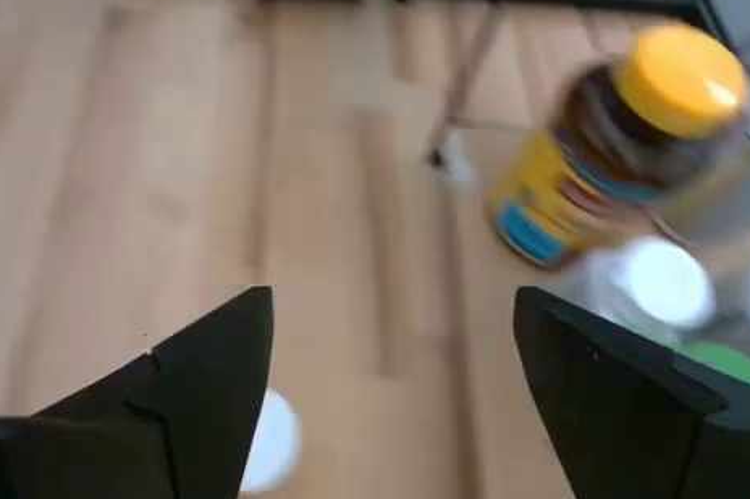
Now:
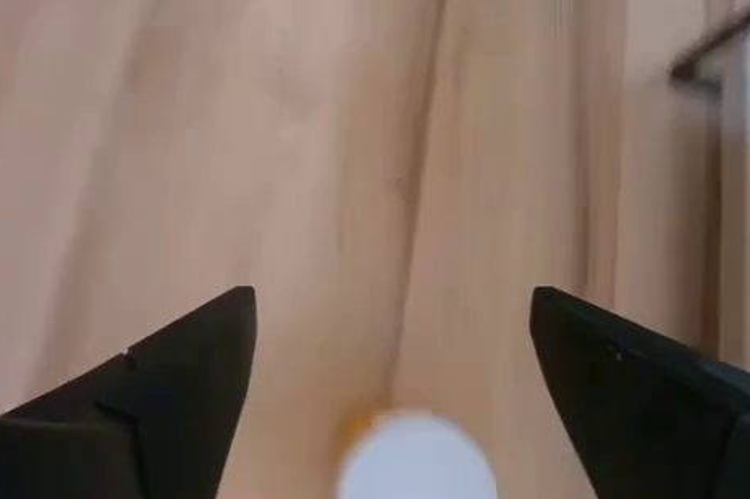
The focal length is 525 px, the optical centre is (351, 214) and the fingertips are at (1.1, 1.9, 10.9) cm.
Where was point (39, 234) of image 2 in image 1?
out of view
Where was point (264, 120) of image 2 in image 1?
[151, 234]
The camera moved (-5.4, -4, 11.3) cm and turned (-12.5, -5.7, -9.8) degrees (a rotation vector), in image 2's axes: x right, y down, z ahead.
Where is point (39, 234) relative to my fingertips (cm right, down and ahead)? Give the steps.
Match in image 1: out of view, so can't triangulate
Estimated depth: about 22.0 cm
Right of the camera = (x - centre x) * depth / focal length = (39 - 351) * 22.0 / 525 = -13.1 cm
Down from the camera = (y - centre y) * depth / focal length = (234 - 214) * 22.0 / 525 = 0.8 cm
Offset = (right, down, depth) - fingertips = (-13.1, 0.8, 22.0) - (1.1, 1.9, 10.9) = (-14.2, -1.1, 11.1) cm
Would closing now pinch that exact spot? no
